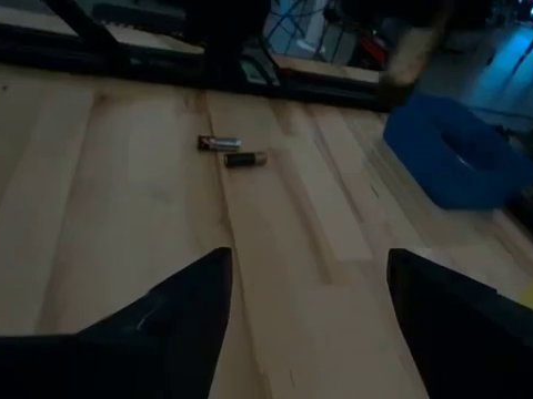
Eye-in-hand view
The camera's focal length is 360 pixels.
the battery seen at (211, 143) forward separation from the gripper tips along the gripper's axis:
30.0 cm
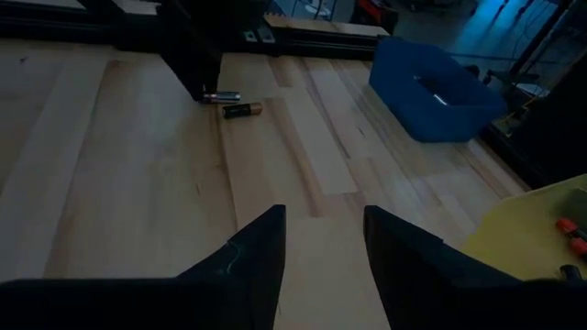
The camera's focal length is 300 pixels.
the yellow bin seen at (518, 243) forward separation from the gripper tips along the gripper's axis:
16.9 cm
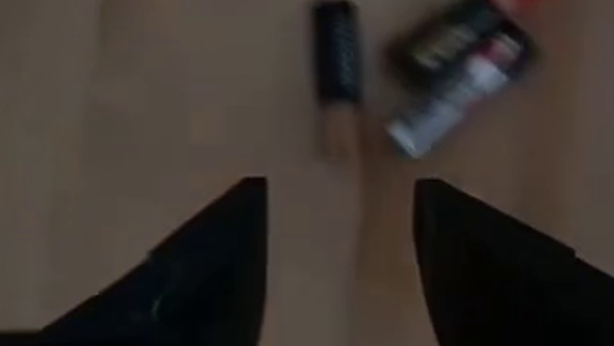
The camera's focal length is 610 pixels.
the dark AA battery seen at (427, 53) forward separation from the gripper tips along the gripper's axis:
7.6 cm
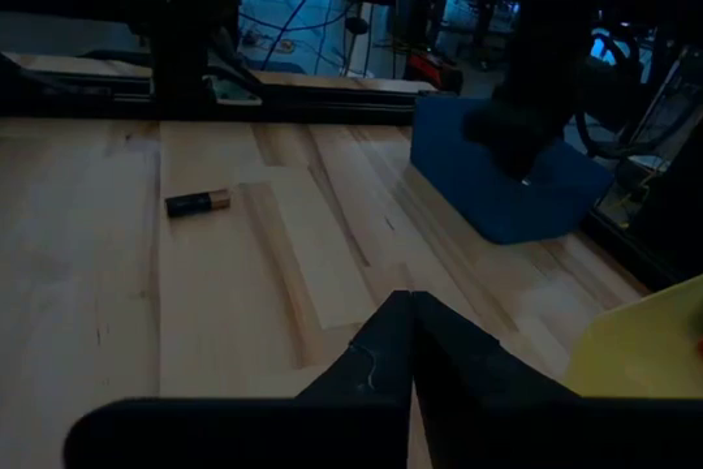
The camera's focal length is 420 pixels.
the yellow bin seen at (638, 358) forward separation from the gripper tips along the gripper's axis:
14.7 cm
